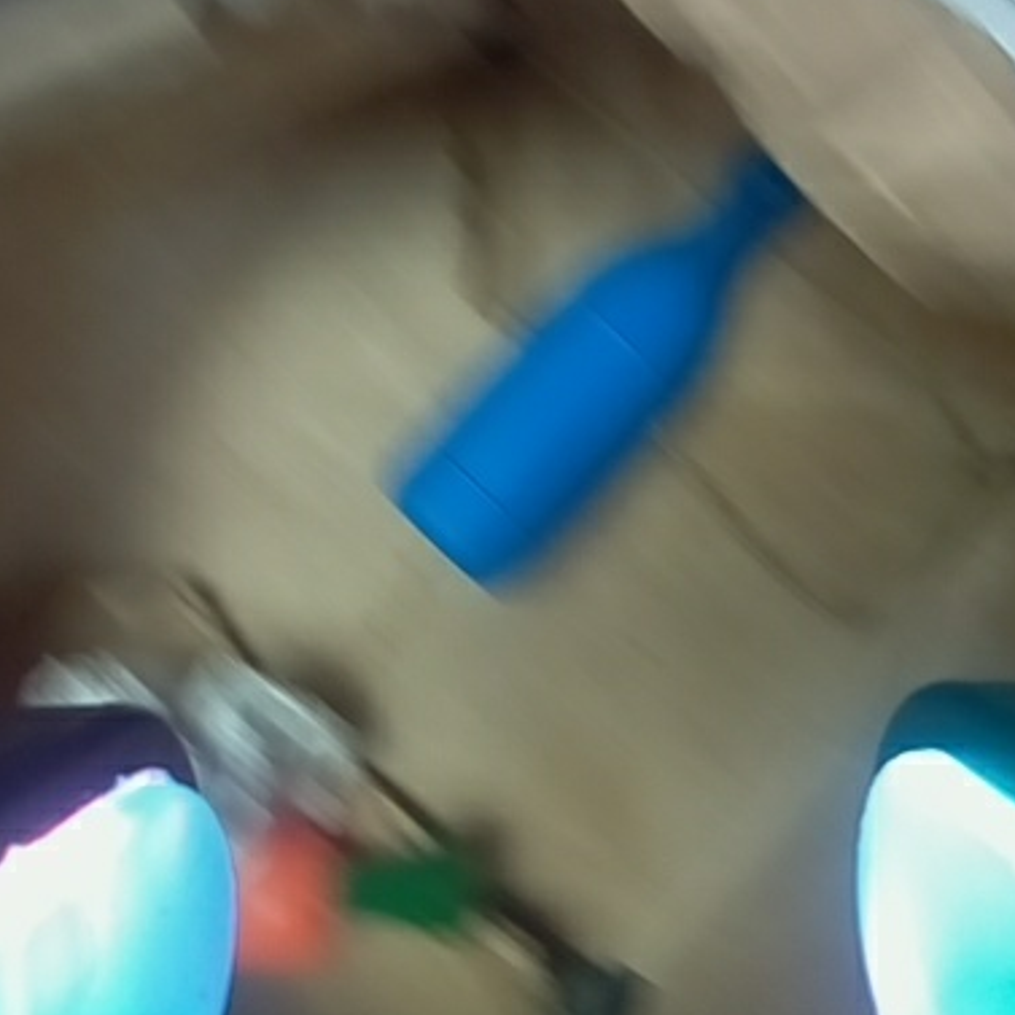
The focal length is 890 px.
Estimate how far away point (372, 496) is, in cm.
20.8
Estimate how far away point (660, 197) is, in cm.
20.1
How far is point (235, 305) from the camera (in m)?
0.206
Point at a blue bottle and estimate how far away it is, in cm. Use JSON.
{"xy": [617, 354], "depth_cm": 17.7}
